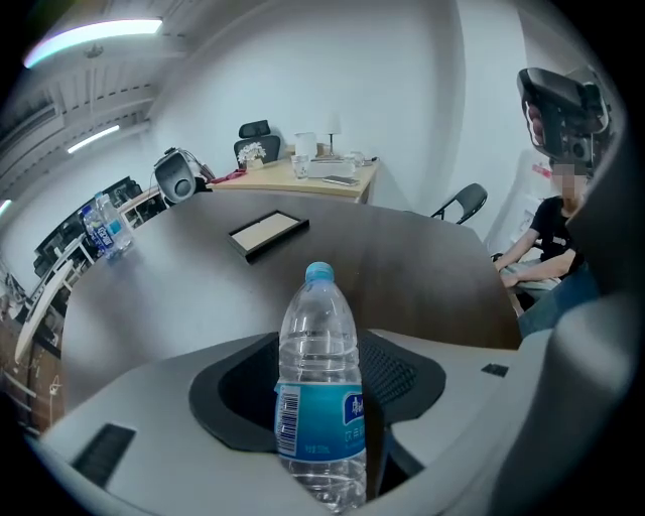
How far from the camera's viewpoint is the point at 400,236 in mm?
295

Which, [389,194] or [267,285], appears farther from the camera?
[389,194]

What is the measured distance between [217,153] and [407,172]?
256.8 cm

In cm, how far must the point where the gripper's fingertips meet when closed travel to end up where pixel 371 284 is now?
12.1

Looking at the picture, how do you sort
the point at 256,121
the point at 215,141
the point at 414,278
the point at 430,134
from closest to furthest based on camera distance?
1. the point at 414,278
2. the point at 430,134
3. the point at 256,121
4. the point at 215,141

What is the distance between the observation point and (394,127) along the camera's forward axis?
97.7 centimetres

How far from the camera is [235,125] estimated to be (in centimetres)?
141.2

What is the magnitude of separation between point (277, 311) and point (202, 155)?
314.6 cm

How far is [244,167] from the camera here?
1038 millimetres

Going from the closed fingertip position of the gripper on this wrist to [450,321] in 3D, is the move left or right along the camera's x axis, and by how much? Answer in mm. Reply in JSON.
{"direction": "right", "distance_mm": 163}

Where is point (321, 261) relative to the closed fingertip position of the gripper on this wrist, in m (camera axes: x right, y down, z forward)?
(-0.008, -0.045, 0.141)

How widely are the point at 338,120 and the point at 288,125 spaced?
2.355 feet

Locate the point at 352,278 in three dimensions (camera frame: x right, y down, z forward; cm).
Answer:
(4.5, 3.3, 22.2)

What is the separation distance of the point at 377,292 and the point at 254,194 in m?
0.547

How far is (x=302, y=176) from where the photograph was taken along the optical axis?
2.025 feet

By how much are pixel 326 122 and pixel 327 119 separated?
2.3 centimetres

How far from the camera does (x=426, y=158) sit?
1029mm

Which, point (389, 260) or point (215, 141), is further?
point (215, 141)

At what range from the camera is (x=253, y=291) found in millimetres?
210

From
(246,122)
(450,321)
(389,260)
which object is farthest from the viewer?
(246,122)

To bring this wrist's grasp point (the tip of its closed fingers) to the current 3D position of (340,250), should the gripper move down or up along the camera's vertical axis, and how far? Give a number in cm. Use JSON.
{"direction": "up", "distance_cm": 6.4}

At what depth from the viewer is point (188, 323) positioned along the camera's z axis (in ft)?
0.549

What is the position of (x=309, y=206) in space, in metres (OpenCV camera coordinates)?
(-0.034, -0.140, 0.410)

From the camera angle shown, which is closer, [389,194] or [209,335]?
[209,335]

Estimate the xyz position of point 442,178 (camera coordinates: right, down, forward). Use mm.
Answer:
(1083, -698, 1065)

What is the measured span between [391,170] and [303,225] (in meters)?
1.329

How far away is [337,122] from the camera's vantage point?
862mm
